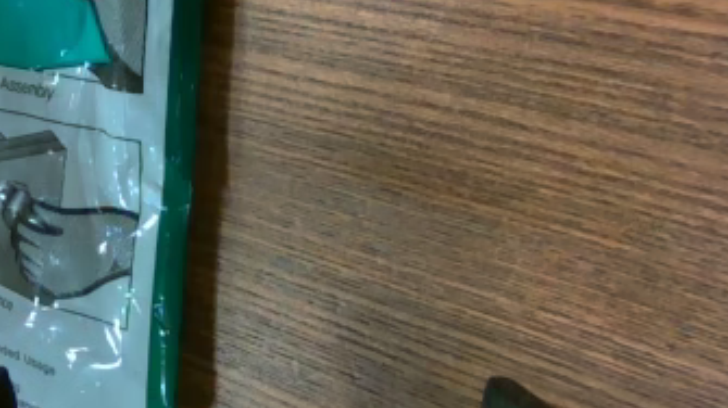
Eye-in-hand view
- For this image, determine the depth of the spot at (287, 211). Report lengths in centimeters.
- About 13.2 centimeters.
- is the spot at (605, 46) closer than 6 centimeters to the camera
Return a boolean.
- False
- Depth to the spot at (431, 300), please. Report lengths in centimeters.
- About 12.7 centimeters.
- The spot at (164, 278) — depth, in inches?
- About 5.2 inches.
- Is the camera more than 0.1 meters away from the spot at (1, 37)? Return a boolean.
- True
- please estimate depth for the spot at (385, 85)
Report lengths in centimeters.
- About 12.0 centimeters.
